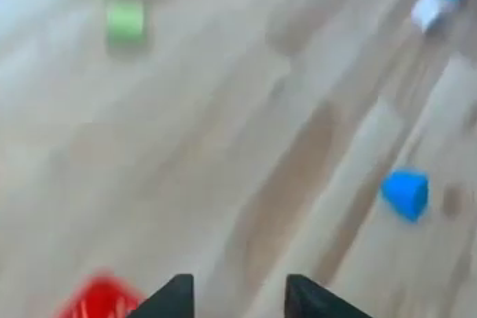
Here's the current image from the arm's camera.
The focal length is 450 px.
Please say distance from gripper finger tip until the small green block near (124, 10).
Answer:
around 34.7 cm
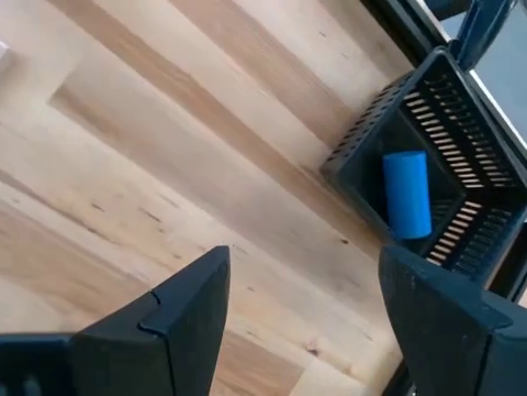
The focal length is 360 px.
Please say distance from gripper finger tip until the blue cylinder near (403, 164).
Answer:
around 17.9 cm
